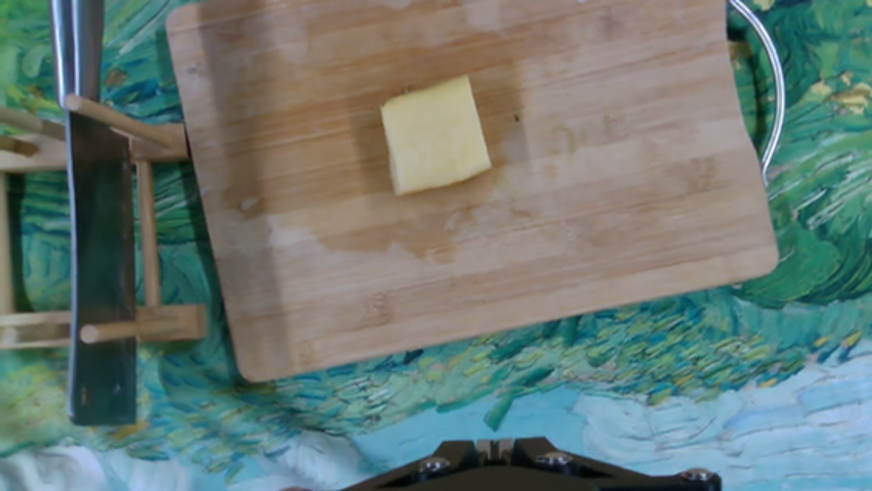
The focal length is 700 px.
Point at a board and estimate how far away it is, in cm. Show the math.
Position in the image: (611, 217)
Edges: (202, 196), (733, 85)
Size in pixels = √((733 - 202)² + (196 - 85)²) = 542 px
Real size ≈ 33.2 cm
Depth = focal length × real size / size in pixels = 700 × 33.2 / 542 = 42.9 cm
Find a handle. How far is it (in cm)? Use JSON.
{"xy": [738, 5], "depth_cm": 43.4}
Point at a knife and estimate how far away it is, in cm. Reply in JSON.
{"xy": [101, 194], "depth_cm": 39.5}
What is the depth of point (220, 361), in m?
0.448
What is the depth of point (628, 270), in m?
0.428
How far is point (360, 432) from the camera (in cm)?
44.8
